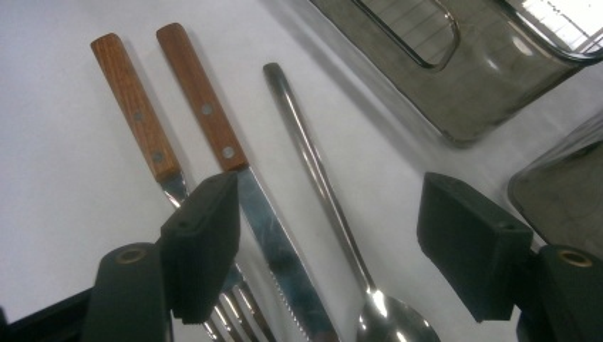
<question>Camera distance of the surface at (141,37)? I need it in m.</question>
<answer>0.188 m.</answer>
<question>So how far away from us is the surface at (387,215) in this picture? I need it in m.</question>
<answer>0.151 m.</answer>
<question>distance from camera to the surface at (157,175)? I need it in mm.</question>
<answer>154 mm.</answer>
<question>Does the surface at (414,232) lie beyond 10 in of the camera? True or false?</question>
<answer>False.</answer>
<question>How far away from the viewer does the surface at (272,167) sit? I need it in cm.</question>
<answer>16.1 cm.</answer>
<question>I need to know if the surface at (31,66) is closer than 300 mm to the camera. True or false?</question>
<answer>True.</answer>
